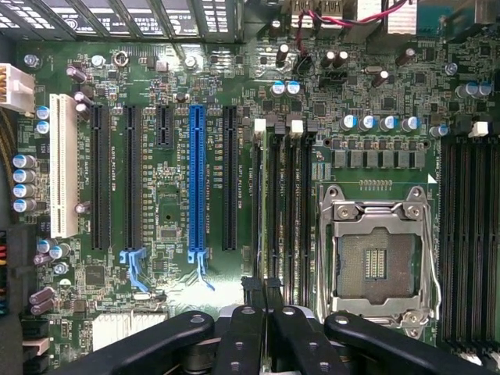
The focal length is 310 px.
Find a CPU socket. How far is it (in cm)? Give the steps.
Position in the image: (376, 267)
Opposite edges: (315, 261), (433, 262)
Span in pixels = √((433 - 315)² + (262 - 261)²) = 118 px
Physical span ≈ 7.8 cm
Depth = focal length × physical span / span in pixels = 310 × 7.8 / 118 = 20.5 cm
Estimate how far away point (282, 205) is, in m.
0.199
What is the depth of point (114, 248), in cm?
19.7
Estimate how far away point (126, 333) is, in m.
0.190
